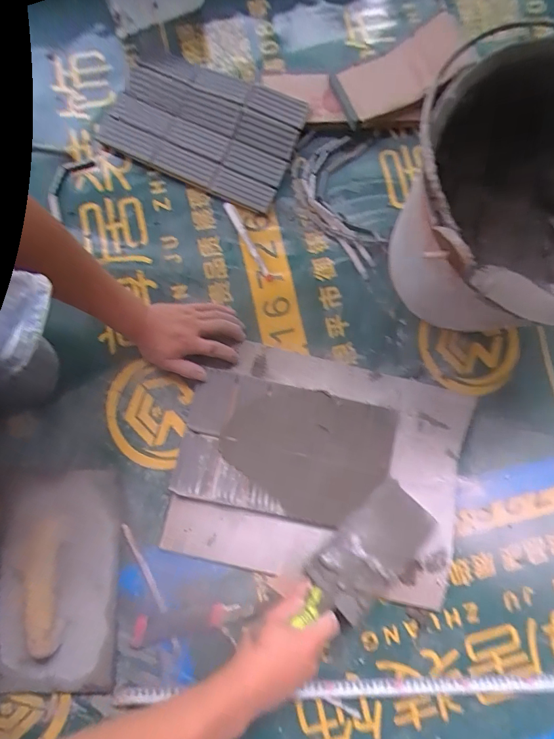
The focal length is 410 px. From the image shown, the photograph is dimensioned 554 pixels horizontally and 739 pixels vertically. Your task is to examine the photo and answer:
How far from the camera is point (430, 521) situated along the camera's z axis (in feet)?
1.840

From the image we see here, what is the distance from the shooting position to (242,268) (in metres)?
0.638

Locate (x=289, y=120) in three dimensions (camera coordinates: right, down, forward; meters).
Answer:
(0.020, -0.385, 0.629)

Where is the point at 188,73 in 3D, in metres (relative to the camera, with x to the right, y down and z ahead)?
(-0.141, -0.470, 0.647)

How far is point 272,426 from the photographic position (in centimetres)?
59.2

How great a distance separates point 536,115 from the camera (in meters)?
0.495

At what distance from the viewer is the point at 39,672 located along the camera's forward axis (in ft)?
1.811

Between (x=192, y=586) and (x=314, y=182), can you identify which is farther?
(x=314, y=182)

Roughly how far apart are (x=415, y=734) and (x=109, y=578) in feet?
1.584

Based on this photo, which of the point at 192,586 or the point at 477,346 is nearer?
the point at 192,586

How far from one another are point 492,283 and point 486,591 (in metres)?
0.477

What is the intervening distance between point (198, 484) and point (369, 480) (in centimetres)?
24.5

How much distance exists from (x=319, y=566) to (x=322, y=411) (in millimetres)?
213

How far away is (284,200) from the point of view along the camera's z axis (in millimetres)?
643

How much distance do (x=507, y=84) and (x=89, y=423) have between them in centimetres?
67.3

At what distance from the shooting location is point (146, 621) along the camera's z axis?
0.561 metres

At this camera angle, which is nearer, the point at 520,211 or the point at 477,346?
the point at 520,211

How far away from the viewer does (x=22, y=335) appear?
0.295 meters

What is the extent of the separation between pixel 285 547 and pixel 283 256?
0.433m

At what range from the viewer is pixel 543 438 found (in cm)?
64.3

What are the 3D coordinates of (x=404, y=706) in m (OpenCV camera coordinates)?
(0.181, 0.477, 0.577)
